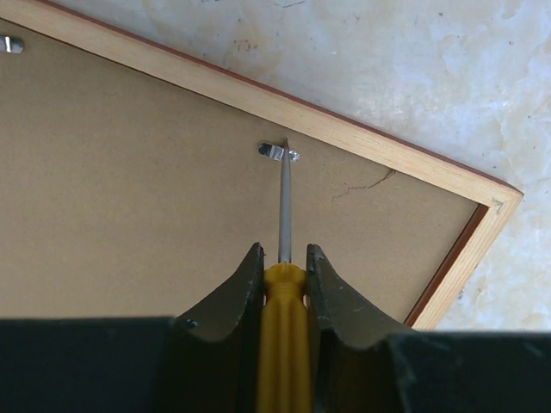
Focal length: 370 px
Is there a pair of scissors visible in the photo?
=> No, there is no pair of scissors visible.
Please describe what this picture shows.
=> A gripper holds a screwdriver with a yellow handle against a small metal clip on the brown backing of a wooden frame, which lies on a pale mottled surface.
Which is the closer of the two, point column 384, row 117 or the screwdriver at pixel column 285, row 202?
=> the screwdriver at pixel column 285, row 202
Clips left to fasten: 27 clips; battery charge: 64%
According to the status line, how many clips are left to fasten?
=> There are 27 clips left to fasten.
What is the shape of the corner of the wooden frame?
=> A right angle
Which of these is closer to the viewer: the backing at pixel column 89, row 189 or point column 368, row 330?
=> point column 368, row 330
